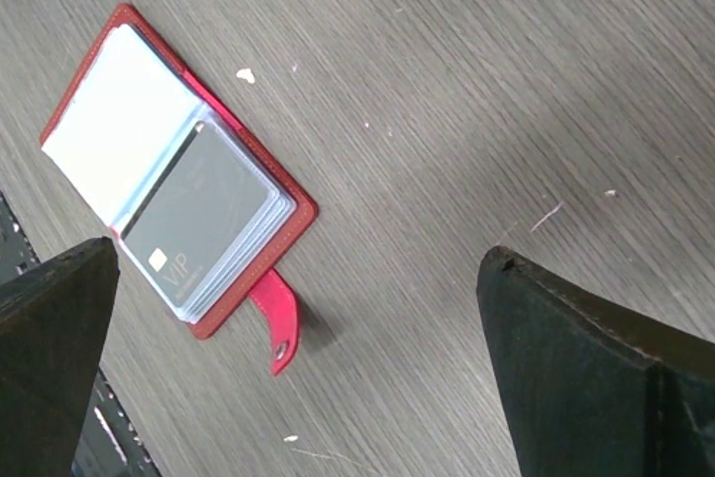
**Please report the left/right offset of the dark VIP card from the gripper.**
left 1.8 inches

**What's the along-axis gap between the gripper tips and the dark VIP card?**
about 4.3 inches

